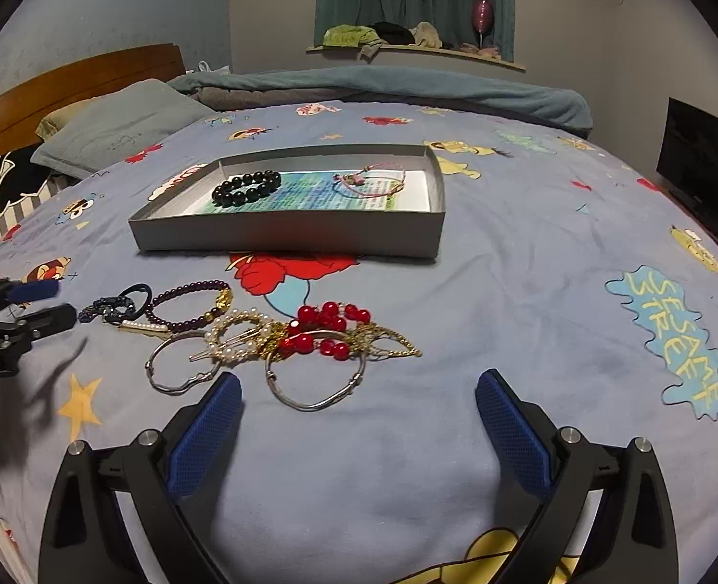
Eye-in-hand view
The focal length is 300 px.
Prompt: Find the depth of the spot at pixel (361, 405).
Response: The camera is 120 mm from the spot at pixel (361, 405).

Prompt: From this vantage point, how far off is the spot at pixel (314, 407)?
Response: It's 120 mm away.

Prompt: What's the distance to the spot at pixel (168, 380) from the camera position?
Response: About 131 mm from the camera.

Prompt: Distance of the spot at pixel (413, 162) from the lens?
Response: About 331 mm from the camera.

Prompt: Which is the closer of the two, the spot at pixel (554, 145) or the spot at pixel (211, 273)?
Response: The spot at pixel (211, 273), it seems.

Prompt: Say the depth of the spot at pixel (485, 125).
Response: Its depth is about 659 mm.

